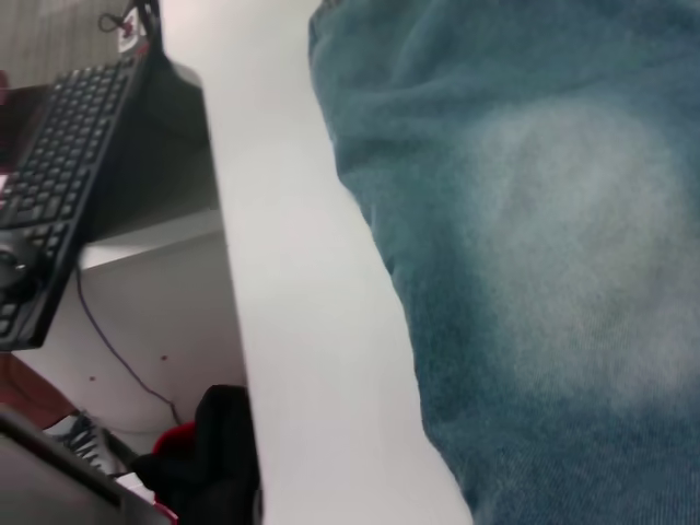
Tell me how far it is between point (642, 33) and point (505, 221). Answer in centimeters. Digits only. 15.2
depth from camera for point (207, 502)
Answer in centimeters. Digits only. 79.4
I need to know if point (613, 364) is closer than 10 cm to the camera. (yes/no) No.
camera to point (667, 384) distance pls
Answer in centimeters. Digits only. 25.5
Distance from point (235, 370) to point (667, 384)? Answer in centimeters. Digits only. 86.1
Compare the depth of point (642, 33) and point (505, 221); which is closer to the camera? point (505, 221)
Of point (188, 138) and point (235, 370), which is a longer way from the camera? point (235, 370)
